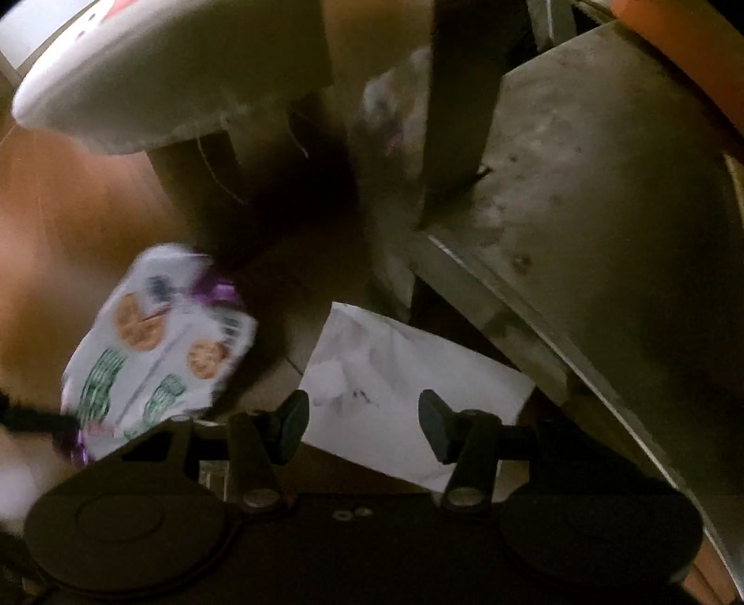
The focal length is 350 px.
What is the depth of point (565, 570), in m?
0.033
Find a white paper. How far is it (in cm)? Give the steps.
Location: (370, 366)
Endpoints: (381, 472), (436, 336)
Apparent size = √((436 - 381)² + (472 - 336)²) = 147 px
True size ≈ 8.0 cm
Depth = focal length · true size / apparent size = 350 · 8.0 / 147 = 19.0 cm
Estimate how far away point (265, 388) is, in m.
0.199
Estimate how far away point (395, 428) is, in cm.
17.6
